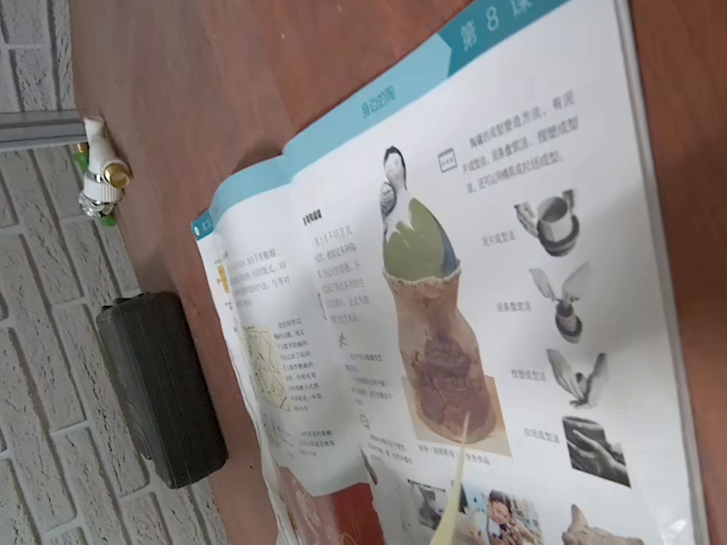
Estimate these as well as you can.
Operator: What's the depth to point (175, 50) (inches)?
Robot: From the lens, point (175, 50) is about 14.4 in away.
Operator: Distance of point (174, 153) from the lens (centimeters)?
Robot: Point (174, 153) lies at roughly 43.7 cm from the camera.
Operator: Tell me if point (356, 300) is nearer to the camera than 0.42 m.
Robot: Yes.
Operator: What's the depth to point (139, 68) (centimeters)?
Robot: The camera is separated from point (139, 68) by 46.3 cm.
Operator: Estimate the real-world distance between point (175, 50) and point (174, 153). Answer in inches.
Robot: Straight-line distance, point (175, 50) to point (174, 153): 3.5 in.
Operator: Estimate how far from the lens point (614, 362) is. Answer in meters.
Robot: The depth of point (614, 362) is 0.131 m.
